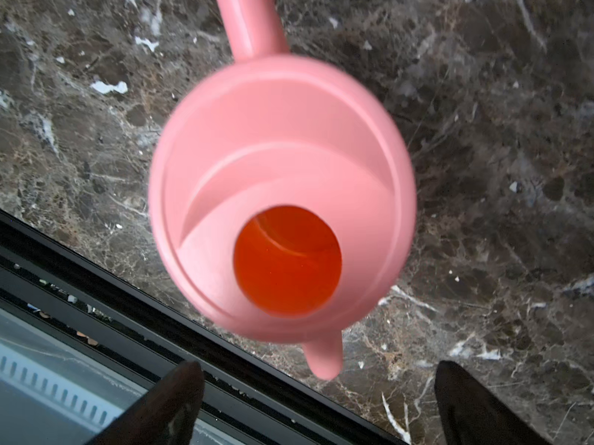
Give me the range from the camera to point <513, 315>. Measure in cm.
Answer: It's 19.4 centimeters away.
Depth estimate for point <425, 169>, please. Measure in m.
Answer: 0.187 meters.
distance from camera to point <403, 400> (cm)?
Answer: Its depth is about 21.8 centimeters.
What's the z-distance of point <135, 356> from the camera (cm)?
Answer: Maybe 24.8 centimeters.
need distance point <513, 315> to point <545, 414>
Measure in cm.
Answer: ~9.6 centimeters
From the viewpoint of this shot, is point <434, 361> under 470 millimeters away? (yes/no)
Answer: yes
